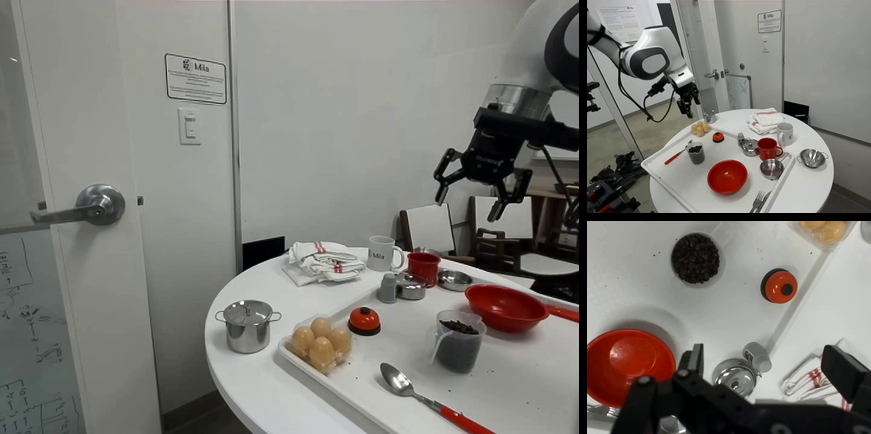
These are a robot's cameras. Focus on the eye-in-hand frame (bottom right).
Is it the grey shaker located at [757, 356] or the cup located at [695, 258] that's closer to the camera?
the cup
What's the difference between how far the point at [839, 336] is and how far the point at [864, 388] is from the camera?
45.5cm
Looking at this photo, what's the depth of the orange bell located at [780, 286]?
40.8cm
